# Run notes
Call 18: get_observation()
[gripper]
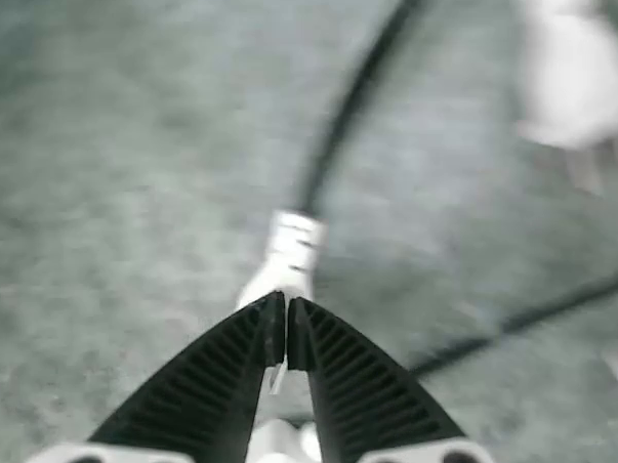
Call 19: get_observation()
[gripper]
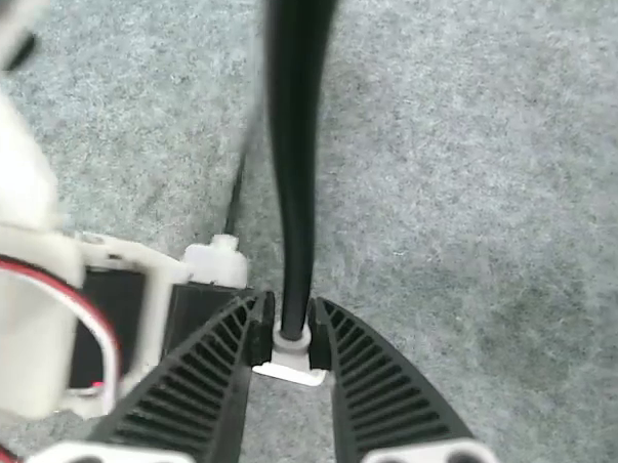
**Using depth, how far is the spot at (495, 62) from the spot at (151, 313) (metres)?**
0.204 m

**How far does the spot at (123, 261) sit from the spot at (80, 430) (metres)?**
0.126 m

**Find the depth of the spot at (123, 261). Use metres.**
0.146 m

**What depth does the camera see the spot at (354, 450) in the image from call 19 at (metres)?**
0.080 m

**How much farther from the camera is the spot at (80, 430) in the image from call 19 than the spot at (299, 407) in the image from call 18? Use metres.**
0.076 m

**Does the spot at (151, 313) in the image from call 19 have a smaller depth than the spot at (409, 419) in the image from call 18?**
no

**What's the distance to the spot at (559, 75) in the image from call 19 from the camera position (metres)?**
0.228 m

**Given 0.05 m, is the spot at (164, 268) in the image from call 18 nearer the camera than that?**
no

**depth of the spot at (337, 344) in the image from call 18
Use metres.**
0.105 m

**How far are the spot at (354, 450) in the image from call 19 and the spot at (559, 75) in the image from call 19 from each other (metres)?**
0.221 m

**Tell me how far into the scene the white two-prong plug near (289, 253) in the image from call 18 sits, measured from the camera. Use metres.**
0.127 m

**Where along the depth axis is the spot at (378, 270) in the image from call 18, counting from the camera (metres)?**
0.129 m

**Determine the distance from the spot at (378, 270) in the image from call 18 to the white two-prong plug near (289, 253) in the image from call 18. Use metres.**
0.026 m

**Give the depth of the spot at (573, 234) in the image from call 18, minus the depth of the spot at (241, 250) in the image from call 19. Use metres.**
-0.108 m

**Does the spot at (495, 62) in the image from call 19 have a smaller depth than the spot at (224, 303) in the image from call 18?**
no

